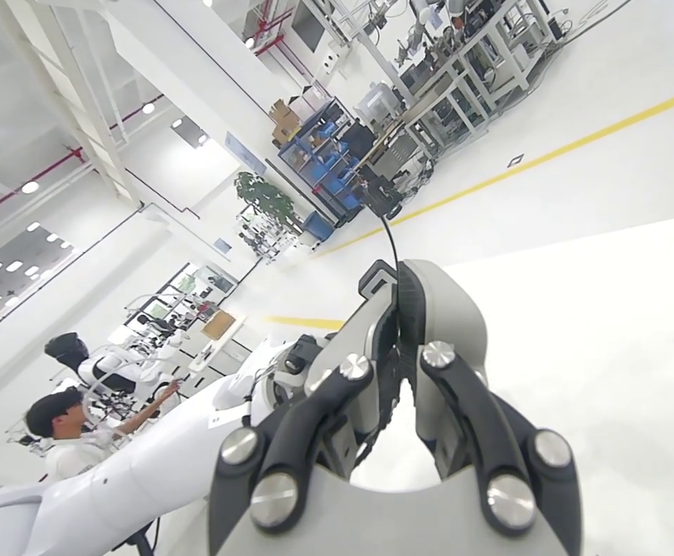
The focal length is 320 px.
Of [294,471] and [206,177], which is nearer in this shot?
[294,471]

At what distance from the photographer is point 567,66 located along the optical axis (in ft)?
9.031

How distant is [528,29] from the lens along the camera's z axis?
315.1 centimetres

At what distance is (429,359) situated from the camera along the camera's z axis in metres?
0.078

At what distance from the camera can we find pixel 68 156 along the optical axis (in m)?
6.769

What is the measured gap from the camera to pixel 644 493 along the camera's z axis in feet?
0.659

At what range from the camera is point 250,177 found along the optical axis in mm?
5822

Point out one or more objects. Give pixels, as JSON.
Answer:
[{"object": "zip tie", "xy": [389, 234]}]

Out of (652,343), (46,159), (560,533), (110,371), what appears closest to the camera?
(560,533)

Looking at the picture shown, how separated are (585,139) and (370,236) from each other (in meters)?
2.588

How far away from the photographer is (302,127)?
4.895 metres

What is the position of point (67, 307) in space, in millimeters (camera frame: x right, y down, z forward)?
(-4122, 464, 5947)

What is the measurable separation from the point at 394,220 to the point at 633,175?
261.4cm

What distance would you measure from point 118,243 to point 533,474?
7.561m

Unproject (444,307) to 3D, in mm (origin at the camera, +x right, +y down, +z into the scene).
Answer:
(34, 9, 91)

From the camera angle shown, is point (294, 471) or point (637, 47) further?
point (637, 47)

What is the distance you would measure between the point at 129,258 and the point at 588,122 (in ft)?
23.440

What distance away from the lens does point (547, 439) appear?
0.205 ft
